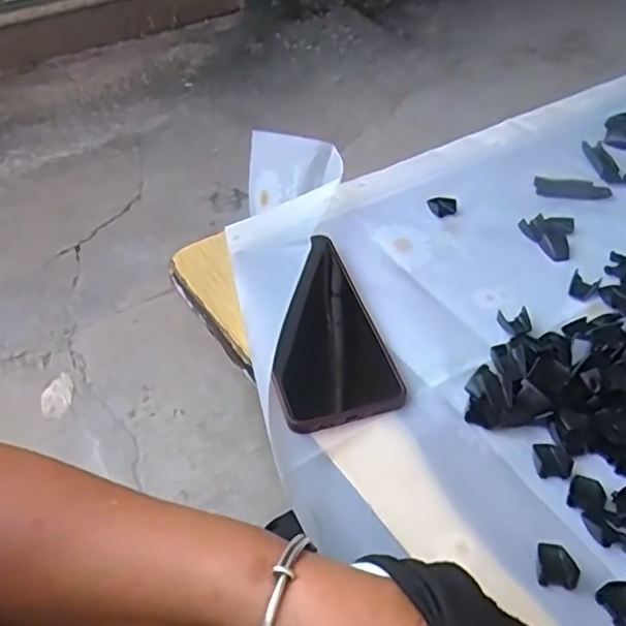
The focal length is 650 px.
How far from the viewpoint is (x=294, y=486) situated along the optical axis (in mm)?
367

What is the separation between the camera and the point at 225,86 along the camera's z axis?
147.7cm

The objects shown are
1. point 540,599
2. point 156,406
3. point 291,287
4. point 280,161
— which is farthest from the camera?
point 156,406

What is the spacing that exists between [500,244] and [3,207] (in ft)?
3.269

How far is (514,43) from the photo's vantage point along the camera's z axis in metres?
1.667

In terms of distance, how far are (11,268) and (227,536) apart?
3.320 feet

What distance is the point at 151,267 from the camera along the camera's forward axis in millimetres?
1165

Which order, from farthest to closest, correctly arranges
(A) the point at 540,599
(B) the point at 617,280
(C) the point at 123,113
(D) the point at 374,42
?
(D) the point at 374,42, (C) the point at 123,113, (B) the point at 617,280, (A) the point at 540,599

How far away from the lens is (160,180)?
1303mm

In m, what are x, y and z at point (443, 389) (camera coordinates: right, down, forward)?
(0.083, 0.049, 0.410)

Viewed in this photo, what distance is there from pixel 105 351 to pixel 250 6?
3.572 feet

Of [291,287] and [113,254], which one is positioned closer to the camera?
[291,287]

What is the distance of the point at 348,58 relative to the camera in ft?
5.194

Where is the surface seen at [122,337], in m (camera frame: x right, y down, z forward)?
(-0.308, 0.039, 1.050)

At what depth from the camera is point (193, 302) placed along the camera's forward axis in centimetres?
48.1

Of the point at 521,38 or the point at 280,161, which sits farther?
the point at 521,38

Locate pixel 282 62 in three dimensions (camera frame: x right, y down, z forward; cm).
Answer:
(-7.6, -62.5, 162.2)

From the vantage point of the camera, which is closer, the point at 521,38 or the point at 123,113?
the point at 123,113

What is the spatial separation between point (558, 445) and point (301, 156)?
0.358 m

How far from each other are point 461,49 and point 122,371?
3.940ft

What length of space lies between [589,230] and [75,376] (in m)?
0.776

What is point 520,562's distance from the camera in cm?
33.4

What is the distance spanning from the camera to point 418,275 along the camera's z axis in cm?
49.0
